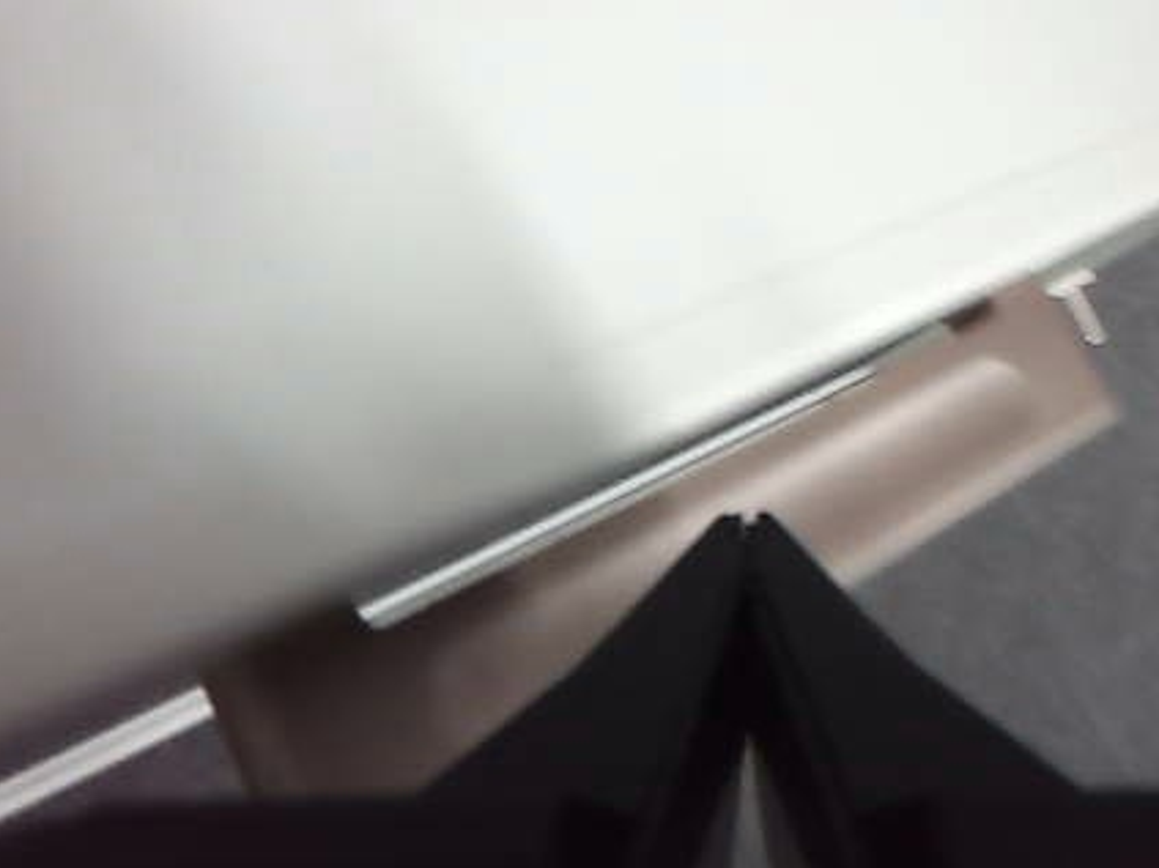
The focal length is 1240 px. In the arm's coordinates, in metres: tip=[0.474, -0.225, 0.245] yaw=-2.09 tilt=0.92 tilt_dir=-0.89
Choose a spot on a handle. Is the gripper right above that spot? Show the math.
Handle: at (609, 579)
Where the gripper would land: (678, 644)
Error right in the image ≈ -0.005 m
Error up in the image ≈ 0.010 m
Image right, in the arm's axes = (cos(yaw), sin(yaw)) = (cos(-2.09), sin(-2.09)) = (-0.496, -0.868)
Image up, in the arm's axes = (-sin(yaw), cos(yaw)) = (0.868, -0.496)
Move = error right × image right + error up × image up = -0.005 × (-0.496, -0.868) + 0.010 × (0.868, -0.496) = (0.011, -0.001) m
New position = tip + move = (0.474, -0.225) + (0.011, -0.001) = (0.485, -0.226) m
Distance to move = √(0.011² + (-0.001)²) = 0.011 m
Lined up (within 0.02 m)? 0.011 < 0.02, so yes
